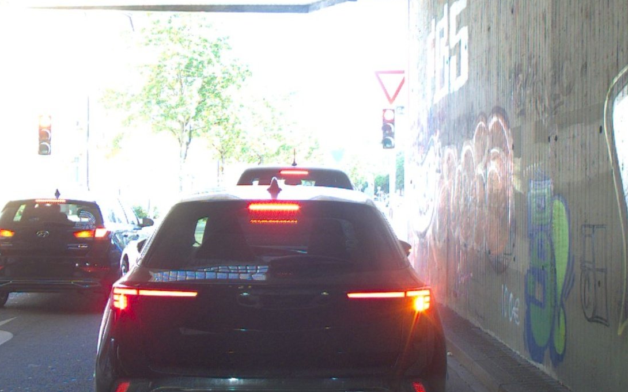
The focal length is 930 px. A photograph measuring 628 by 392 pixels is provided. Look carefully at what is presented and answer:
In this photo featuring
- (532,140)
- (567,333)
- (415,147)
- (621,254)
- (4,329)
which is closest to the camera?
(621,254)

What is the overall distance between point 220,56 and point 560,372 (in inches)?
1904

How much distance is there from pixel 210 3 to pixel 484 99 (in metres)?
8.42

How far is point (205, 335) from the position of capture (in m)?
4.23

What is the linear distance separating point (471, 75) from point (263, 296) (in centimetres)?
692

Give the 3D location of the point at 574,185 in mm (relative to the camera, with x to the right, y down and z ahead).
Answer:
(1960, -79, 6988)

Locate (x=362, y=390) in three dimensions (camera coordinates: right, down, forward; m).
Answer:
(0.22, 0.84, 4.21)

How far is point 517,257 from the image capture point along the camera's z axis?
863 cm

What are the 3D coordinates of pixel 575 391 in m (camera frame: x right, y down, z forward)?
(1.91, 1.36, 6.81)

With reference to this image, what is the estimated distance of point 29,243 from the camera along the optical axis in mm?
11445

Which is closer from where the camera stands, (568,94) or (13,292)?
(568,94)

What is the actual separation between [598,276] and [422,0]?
8.64 m

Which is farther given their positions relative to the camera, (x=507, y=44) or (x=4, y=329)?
(x=4, y=329)

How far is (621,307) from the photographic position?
601cm

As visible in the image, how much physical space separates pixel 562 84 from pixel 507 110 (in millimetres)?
1767

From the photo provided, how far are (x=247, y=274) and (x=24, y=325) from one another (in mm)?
6888

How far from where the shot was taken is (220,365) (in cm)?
425

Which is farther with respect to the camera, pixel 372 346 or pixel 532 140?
pixel 532 140

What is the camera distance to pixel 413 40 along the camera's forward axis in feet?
50.4

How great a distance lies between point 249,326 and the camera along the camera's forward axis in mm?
4257

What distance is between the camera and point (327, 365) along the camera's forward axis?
431 cm

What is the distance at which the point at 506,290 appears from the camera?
29.7ft

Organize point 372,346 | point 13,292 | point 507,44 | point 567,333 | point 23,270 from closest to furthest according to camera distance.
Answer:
point 372,346 → point 567,333 → point 507,44 → point 23,270 → point 13,292
